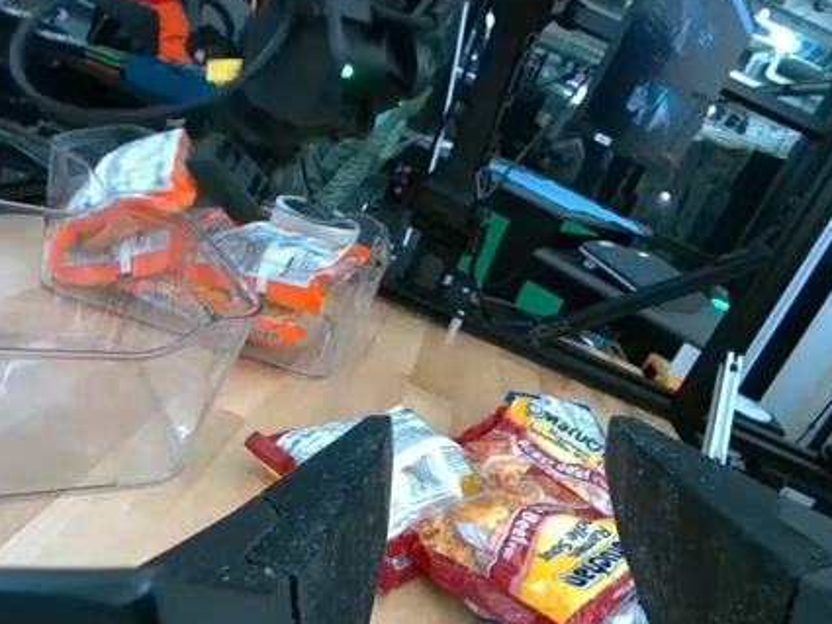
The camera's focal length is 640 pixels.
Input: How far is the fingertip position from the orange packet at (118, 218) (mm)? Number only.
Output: 434
